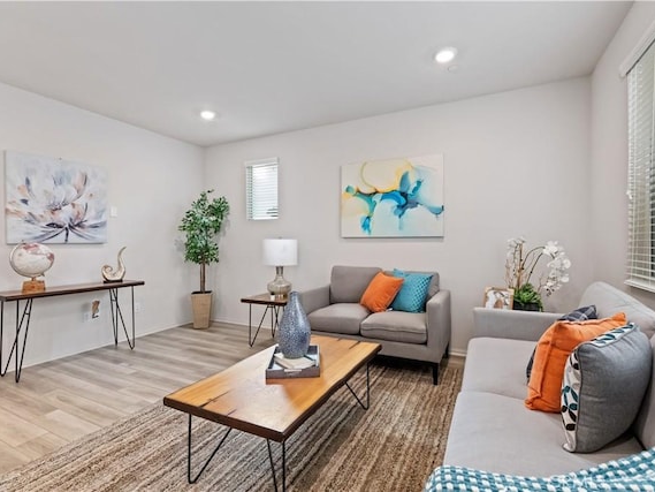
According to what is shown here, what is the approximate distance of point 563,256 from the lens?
2808mm

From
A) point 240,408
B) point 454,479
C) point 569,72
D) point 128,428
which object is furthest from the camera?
point 569,72

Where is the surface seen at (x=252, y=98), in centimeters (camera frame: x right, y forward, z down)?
(-72, 322, -142)

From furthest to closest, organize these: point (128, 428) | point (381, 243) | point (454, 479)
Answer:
point (381, 243) → point (128, 428) → point (454, 479)

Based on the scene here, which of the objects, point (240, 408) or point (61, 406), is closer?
point (240, 408)

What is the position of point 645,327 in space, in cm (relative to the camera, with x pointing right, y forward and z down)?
(118, 124, 31)

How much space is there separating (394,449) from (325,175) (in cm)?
293

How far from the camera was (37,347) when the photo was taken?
3.13 metres

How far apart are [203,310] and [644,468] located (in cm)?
432

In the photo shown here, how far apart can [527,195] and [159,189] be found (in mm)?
4149

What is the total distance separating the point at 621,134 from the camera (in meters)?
2.18

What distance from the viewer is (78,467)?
166cm

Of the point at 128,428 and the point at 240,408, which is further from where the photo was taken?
the point at 128,428

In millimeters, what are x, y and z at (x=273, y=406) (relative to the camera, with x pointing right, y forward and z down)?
(-228, 1411, 675)

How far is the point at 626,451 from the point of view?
103 cm

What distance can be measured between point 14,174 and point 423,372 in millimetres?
3960

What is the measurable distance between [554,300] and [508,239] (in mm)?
653

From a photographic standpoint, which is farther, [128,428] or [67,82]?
[67,82]

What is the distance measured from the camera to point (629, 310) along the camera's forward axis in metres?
1.43

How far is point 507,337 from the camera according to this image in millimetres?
2214

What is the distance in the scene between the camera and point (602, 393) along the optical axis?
39.6 inches

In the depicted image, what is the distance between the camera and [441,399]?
2.36 m

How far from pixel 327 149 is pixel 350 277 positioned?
61.0 inches
